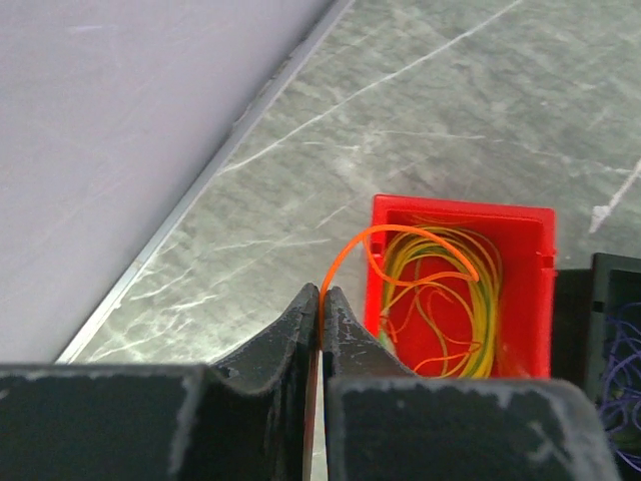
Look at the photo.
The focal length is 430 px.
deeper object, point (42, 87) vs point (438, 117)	point (438, 117)
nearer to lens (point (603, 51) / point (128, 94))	point (128, 94)
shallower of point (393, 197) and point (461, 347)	point (393, 197)
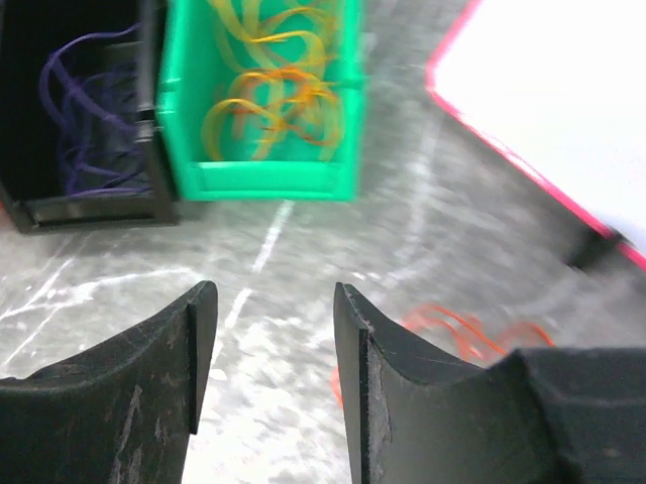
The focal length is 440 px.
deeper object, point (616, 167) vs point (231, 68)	point (231, 68)
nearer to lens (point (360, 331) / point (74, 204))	point (360, 331)
